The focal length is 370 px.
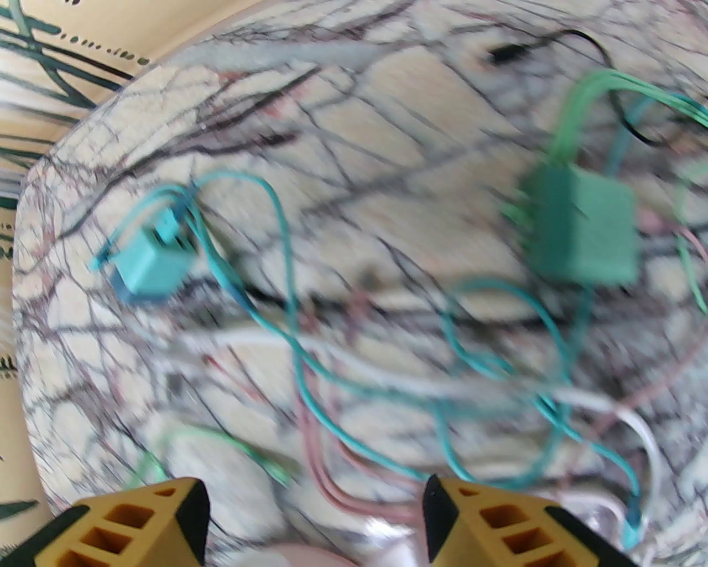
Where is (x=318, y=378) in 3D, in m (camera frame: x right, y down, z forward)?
(-0.001, 0.047, 0.187)

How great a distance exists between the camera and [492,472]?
147 mm

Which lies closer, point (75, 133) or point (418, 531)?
point (418, 531)

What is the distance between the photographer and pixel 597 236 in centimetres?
10.4

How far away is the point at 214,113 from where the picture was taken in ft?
0.743

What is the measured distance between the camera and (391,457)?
0.170 metres

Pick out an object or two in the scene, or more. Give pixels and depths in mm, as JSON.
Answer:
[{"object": "teal block", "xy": [152, 266], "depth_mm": 196}, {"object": "green block", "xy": [581, 232], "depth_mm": 106}]

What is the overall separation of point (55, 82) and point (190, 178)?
0.252 metres

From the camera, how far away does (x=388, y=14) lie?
0.173 metres

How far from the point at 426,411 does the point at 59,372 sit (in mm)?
379

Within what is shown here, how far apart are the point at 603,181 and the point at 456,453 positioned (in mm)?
137

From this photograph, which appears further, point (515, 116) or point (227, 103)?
point (227, 103)

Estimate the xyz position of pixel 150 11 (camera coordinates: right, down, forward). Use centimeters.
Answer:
(-14.4, -23.3, 21.8)

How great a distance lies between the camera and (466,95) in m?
0.156

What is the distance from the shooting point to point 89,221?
294 millimetres

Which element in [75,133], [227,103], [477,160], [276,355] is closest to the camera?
[477,160]

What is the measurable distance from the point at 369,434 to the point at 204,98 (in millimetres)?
241

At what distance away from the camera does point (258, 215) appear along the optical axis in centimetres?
20.7
